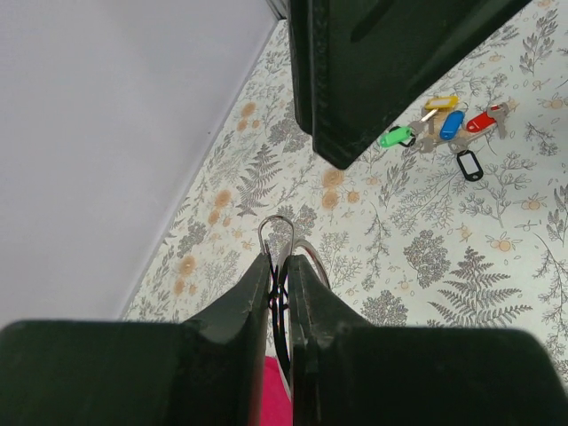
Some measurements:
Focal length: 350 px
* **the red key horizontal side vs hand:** right
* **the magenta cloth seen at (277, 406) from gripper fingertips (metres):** 0.371
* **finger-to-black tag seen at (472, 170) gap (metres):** 0.390
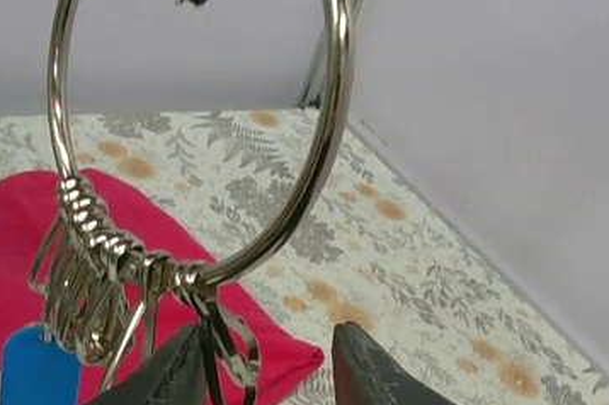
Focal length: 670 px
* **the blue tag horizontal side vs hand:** left
